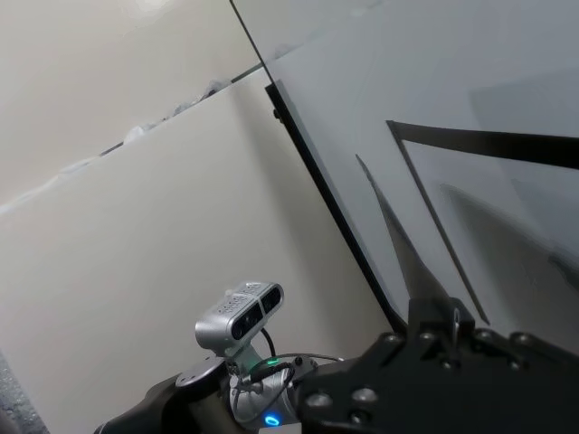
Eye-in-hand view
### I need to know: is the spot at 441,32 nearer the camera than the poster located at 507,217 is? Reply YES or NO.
YES

